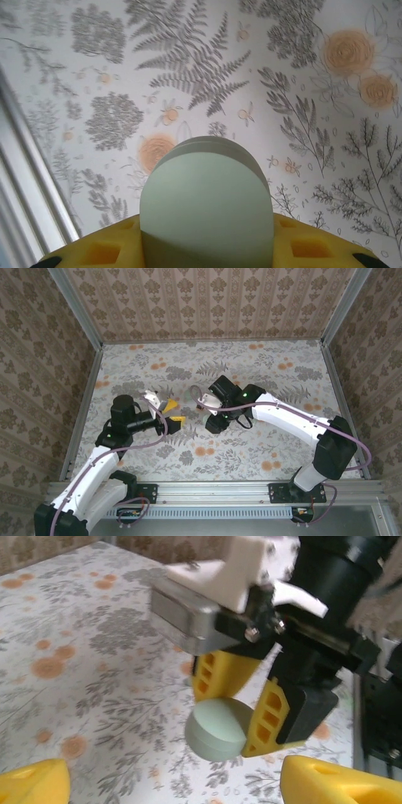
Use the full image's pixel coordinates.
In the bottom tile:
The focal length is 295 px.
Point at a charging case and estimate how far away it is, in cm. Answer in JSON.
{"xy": [218, 729], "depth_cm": 18.6}
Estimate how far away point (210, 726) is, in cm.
18.7
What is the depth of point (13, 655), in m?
0.436
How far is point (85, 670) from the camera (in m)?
0.437
